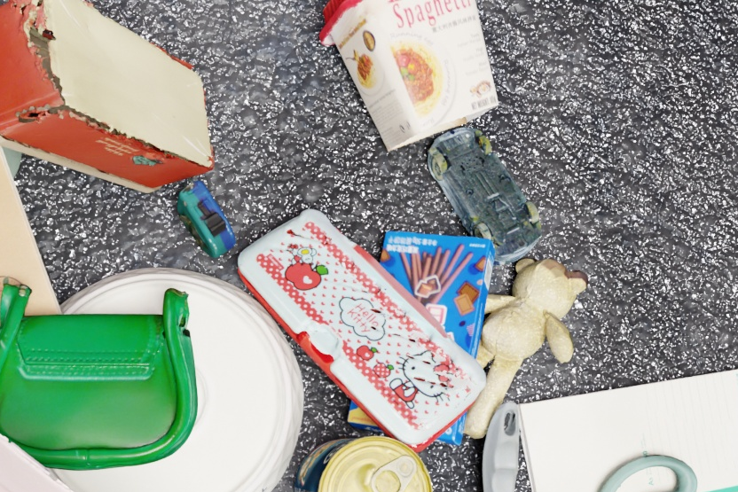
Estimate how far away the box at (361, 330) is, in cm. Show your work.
Edge pixels: (270, 232), (453, 421)
Physical size ≈ 19.1 cm
Size in the image = √((453 − 270)² + (421 − 232)²) = 263 px
Focal length ≈ 810 px
Distance = focal length × physical size ÷ size in the image = 810 × 19.1 ÷ 263 = 58.8 cm
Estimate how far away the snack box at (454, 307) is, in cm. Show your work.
Edge pixels: (476, 236), (439, 442)
Physical size ≈ 15.9 cm
Size in the image = √((476 − 439)² + (442 − 236)²) = 209 px
Distance = focal length × physical size ÷ size in the image = 810 × 15.9 ÷ 209 = 61.6 cm
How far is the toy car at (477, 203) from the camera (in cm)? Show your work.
Edge pixels: (443, 133), (526, 253)
Physical size ≈ 12.0 cm
Size in the image = √((526 − 443)² + (253 − 133)²) = 146 px
Distance = focal length × physical size ÷ size in the image = 810 × 12.0 ÷ 146 = 66.6 cm
